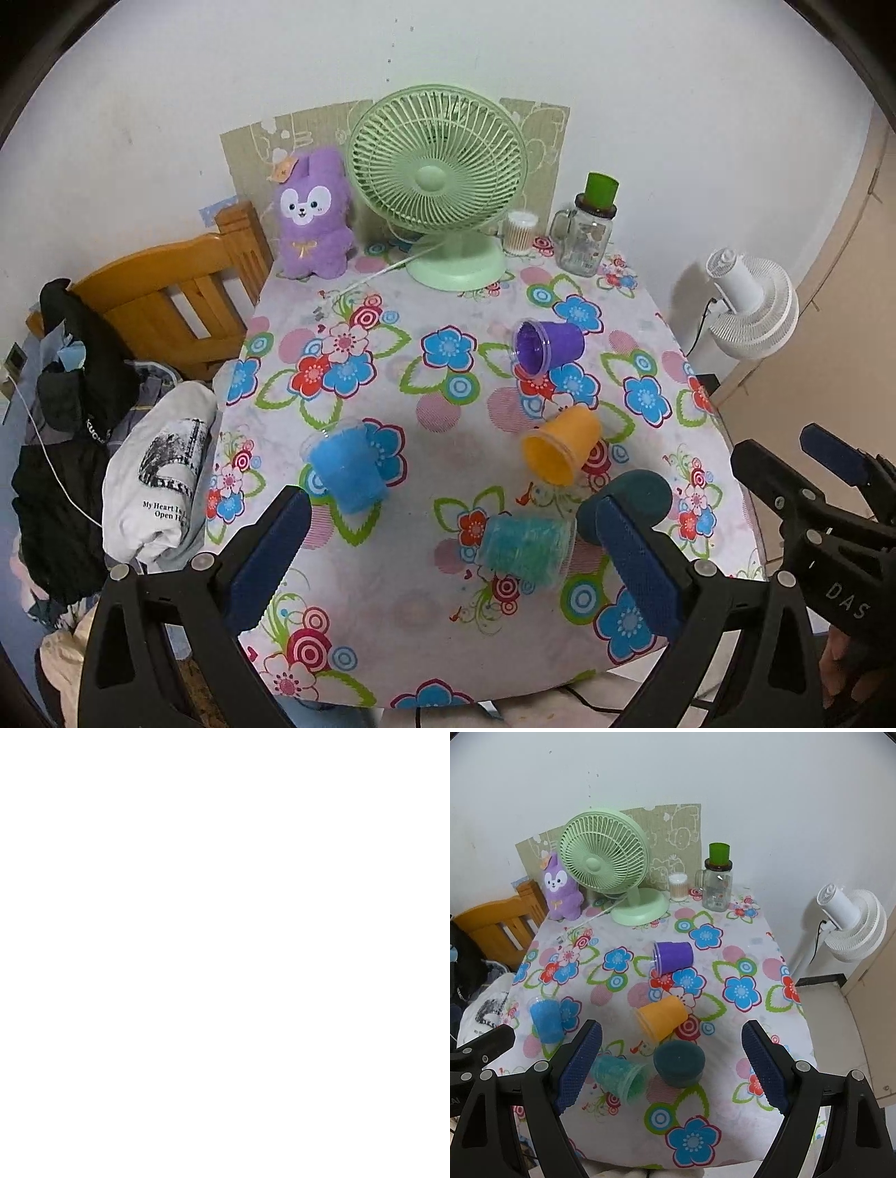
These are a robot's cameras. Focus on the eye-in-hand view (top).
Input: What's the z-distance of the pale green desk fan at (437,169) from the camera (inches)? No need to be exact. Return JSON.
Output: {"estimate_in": 13}
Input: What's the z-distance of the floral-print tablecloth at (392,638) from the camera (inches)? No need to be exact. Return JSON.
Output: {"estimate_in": 11}
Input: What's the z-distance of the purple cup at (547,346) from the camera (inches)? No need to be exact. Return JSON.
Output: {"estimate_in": 15}
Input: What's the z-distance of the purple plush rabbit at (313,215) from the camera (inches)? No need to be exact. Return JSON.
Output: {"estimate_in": 18}
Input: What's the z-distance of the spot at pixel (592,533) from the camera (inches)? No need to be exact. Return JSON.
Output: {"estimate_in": 12}
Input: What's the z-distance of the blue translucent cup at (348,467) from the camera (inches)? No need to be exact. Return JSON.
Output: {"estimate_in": 12}
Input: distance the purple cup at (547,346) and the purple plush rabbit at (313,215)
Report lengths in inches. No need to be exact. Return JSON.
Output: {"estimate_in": 16}
